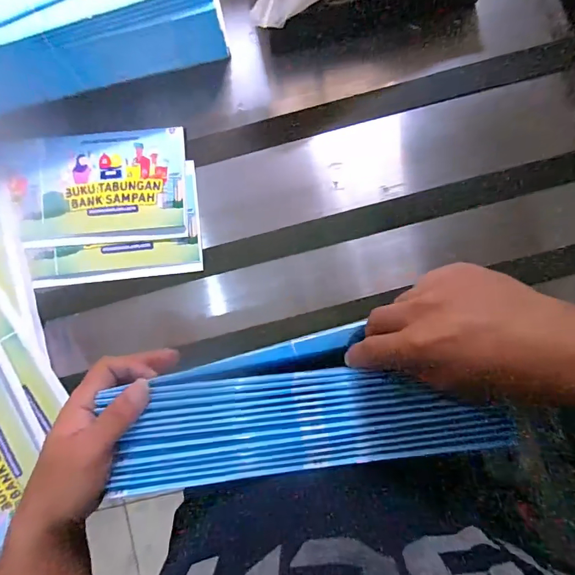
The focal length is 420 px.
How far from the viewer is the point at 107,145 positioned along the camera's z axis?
44.4 centimetres

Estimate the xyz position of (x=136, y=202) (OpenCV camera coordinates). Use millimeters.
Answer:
(-157, -88, 436)

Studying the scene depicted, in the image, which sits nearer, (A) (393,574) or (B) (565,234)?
(A) (393,574)

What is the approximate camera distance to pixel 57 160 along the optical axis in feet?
1.462

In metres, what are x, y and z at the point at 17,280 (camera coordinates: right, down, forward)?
(-0.270, -0.007, 0.423)

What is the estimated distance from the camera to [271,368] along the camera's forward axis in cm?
33.7

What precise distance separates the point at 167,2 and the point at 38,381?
0.375m

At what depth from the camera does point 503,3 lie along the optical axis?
17.75 inches

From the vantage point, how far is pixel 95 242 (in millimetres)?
443

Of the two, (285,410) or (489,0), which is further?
(489,0)

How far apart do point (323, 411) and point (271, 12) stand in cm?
34.4

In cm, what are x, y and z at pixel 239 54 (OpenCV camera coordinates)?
(-5.2, -25.4, 45.9)

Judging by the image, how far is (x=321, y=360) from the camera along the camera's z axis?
339 mm

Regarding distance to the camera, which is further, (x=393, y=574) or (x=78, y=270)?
(x=78, y=270)

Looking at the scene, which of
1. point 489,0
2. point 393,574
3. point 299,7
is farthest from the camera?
point 489,0

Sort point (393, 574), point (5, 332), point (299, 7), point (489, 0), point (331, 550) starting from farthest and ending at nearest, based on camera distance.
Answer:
point (489, 0)
point (5, 332)
point (299, 7)
point (331, 550)
point (393, 574)

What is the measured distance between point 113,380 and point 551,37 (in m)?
0.537

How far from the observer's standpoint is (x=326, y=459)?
31.9cm

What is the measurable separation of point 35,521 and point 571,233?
54.9 cm

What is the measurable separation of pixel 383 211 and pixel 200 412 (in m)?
0.263

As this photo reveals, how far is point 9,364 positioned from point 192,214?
22.7 cm

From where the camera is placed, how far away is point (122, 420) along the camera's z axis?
31.2 cm

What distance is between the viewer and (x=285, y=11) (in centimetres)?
37.2
